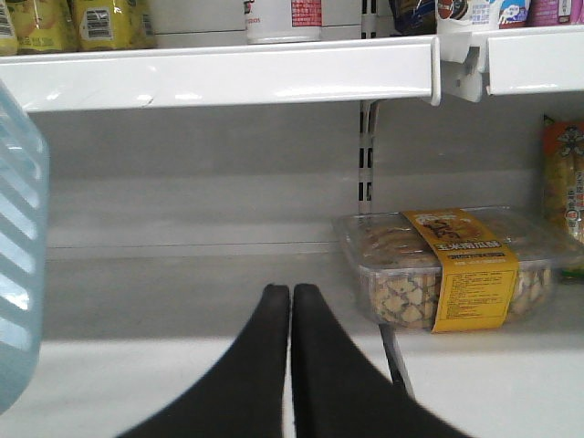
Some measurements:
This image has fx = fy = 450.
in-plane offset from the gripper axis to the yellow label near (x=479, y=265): Right: 0.18 meters and down: 0.14 meters
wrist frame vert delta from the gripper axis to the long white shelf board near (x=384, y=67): Up: 0.05 meters
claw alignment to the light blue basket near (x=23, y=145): Left: 0.14 meters and up: 0.02 meters
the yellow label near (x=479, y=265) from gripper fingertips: 0.36 meters
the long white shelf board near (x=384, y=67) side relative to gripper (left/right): Right
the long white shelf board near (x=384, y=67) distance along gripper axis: 0.15 meters
